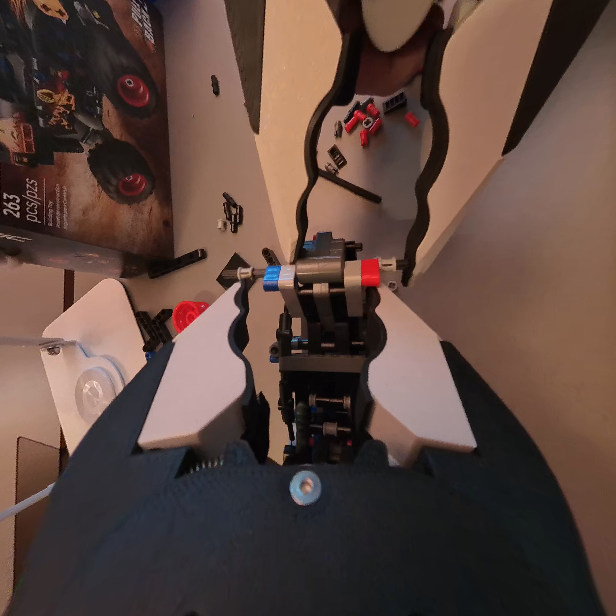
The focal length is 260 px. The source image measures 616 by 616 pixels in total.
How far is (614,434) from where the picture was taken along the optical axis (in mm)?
145

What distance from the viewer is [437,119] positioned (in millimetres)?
92

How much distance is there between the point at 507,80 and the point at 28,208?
0.800 ft

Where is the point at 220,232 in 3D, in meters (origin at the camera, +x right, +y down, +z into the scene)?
(-0.081, -0.070, 0.240)

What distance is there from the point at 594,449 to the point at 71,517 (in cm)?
23.4

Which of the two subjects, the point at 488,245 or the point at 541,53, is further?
the point at 488,245

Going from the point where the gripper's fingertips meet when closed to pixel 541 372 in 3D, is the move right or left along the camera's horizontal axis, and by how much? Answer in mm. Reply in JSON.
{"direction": "right", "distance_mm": 142}

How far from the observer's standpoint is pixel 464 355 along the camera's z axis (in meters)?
0.171

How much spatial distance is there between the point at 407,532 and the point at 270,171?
114mm

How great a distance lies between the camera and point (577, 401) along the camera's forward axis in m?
0.151

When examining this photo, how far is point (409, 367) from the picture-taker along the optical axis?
0.262 ft

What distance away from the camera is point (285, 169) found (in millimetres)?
102

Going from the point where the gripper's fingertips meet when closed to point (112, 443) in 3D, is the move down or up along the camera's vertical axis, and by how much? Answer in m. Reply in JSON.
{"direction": "down", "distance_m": 0.047}

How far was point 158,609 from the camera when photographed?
0.120 feet

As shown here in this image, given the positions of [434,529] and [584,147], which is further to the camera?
[584,147]

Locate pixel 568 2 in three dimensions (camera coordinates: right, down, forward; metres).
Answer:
(0.067, -0.078, 0.066)

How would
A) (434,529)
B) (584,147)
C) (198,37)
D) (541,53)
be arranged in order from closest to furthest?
(434,529)
(541,53)
(584,147)
(198,37)

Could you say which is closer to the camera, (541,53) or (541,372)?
(541,53)

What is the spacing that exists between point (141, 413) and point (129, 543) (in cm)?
3.0

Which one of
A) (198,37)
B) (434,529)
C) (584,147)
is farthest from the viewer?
(198,37)

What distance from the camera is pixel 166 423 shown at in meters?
0.064

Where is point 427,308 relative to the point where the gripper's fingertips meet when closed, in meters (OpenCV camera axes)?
(0.083, 0.016, 0.028)

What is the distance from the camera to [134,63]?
0.232 m

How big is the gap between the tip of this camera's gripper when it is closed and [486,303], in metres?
0.117

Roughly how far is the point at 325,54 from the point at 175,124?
0.251 metres

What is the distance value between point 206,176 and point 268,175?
178 mm

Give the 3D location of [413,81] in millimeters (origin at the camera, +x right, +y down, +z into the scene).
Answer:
(75, -161, 184)
